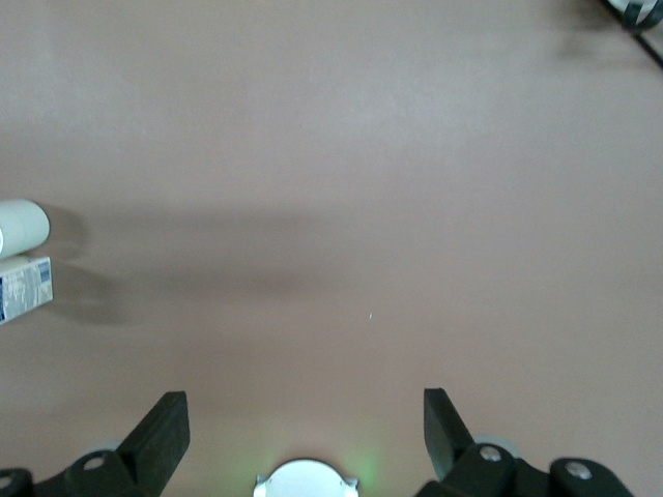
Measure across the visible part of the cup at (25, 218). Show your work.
Real size ≈ 7.5 cm
Opposite edges: (25, 200), (25, 251)
Size in pixels = 251 − 200 = 51 px
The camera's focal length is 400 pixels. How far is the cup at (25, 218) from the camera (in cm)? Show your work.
Distance = focal length × real size / size in pixels = 400 × 7.5 / 51 = 58.8 cm
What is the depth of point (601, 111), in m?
0.561
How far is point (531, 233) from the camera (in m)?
0.605
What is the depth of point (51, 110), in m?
0.573
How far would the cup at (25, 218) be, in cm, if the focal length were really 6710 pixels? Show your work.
Distance = focal length × real size / size in pixels = 6710 × 7.5 / 51 = 986.8 cm
